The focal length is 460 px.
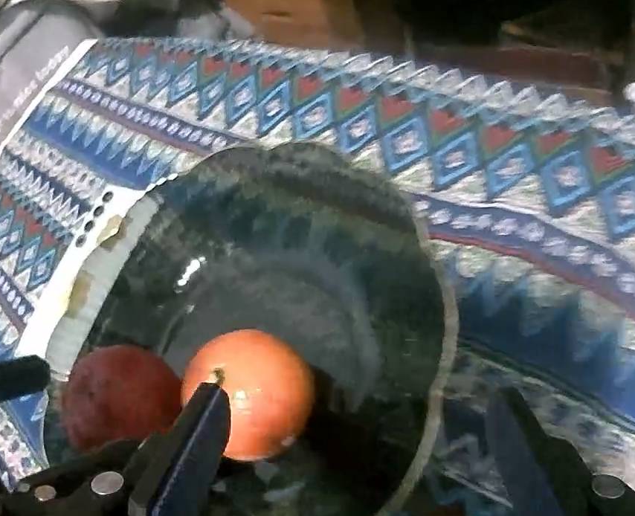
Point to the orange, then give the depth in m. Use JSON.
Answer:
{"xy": [250, 392], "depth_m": 0.188}

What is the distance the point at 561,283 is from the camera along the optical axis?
19.8cm

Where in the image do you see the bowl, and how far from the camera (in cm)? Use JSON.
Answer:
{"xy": [413, 257], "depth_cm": 19.4}

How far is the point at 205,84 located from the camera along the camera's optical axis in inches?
14.52

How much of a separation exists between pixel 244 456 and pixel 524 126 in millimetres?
240

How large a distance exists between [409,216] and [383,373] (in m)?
0.076

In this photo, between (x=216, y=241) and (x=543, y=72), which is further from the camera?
(x=543, y=72)

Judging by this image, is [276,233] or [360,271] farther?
[276,233]

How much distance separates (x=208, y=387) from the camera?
0.109 m

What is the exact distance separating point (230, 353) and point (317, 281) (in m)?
0.076

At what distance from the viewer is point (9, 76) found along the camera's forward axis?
44.6cm

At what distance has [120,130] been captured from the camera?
1.303 ft

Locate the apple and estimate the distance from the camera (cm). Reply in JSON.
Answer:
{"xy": [120, 400], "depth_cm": 20.6}

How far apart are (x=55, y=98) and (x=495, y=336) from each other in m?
0.493

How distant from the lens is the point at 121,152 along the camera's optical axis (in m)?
0.385

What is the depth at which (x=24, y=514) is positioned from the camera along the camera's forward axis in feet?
0.229

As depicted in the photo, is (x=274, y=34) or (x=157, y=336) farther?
(x=274, y=34)

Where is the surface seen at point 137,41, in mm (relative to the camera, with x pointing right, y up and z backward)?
(-199, 236, -435)

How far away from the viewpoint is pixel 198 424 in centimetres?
9.4

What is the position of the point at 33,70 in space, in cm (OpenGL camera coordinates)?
(-36.6, 24.0, -46.8)
